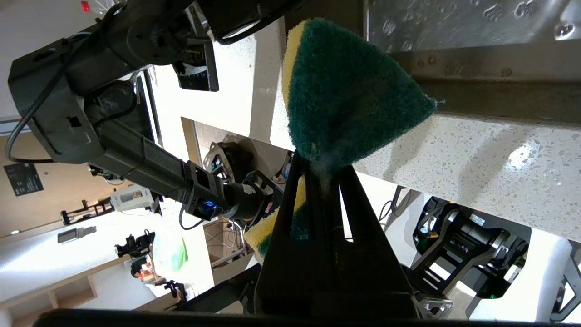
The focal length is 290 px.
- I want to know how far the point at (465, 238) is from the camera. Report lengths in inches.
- 39.2 inches
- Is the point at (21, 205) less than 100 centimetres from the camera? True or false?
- False
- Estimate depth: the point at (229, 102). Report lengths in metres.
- 0.742 metres
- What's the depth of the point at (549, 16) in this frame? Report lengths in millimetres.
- 380 millimetres
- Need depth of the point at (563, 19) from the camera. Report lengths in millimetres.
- 371 millimetres
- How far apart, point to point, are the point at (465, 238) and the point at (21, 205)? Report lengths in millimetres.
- 3794 millimetres
